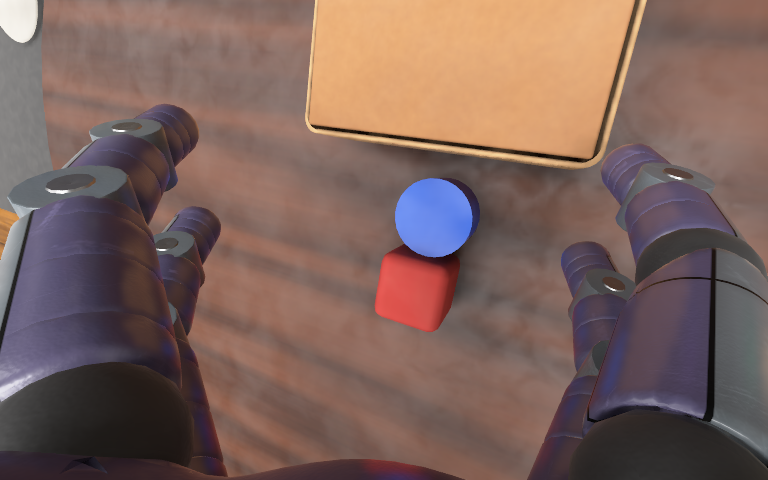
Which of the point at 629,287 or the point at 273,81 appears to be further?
the point at 273,81

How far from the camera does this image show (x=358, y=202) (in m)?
0.30

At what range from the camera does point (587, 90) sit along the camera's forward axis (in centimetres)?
17.7

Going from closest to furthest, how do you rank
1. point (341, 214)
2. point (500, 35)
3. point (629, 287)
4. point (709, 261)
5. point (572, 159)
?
1. point (709, 261)
2. point (629, 287)
3. point (500, 35)
4. point (572, 159)
5. point (341, 214)

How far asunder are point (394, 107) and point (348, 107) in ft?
0.10

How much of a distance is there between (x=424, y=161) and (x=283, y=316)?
20.5cm

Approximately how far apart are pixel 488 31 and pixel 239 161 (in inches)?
9.90

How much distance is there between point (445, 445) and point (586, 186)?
0.24 m

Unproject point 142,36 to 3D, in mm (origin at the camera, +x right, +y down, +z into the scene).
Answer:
(-245, -207, 366)

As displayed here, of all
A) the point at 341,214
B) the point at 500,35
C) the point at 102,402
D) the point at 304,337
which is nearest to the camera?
the point at 102,402

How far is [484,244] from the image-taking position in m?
0.27

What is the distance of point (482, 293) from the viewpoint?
0.28 meters

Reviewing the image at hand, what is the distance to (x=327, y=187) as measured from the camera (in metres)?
0.31

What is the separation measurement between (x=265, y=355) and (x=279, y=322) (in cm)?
4.5

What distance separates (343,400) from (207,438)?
0.936 ft

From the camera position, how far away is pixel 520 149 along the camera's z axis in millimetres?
194

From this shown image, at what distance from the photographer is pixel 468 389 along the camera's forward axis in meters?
0.30

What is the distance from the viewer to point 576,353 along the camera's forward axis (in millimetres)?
119

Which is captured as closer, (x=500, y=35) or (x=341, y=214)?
(x=500, y=35)

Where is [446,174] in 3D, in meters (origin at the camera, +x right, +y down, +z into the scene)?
(0.047, -0.050, 0.273)

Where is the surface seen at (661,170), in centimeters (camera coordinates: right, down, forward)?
(8.6, -2.2, 11.2)

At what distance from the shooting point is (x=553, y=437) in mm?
91

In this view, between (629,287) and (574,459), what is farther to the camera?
(629,287)
